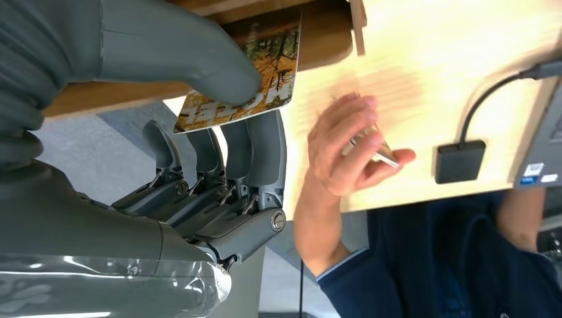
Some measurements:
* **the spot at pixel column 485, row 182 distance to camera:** 505 millimeters.
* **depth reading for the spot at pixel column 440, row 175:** 477 millimeters.
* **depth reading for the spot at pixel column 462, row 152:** 434 millimeters.
